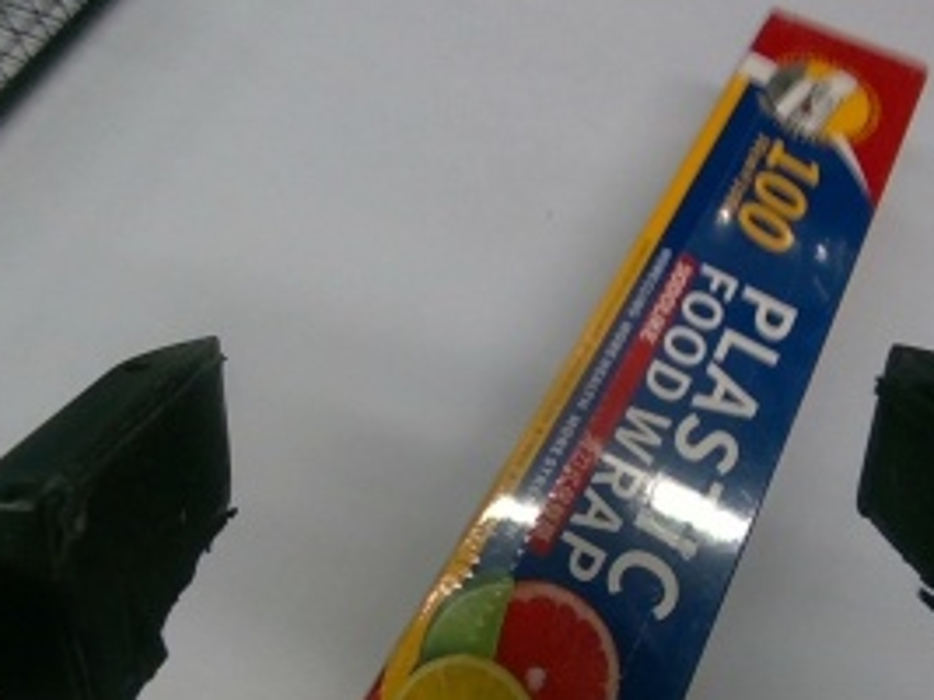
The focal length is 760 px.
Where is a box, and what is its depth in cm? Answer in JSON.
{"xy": [543, 659], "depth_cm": 14.6}
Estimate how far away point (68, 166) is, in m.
0.27
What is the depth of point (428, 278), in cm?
25.2
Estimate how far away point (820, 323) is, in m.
0.19
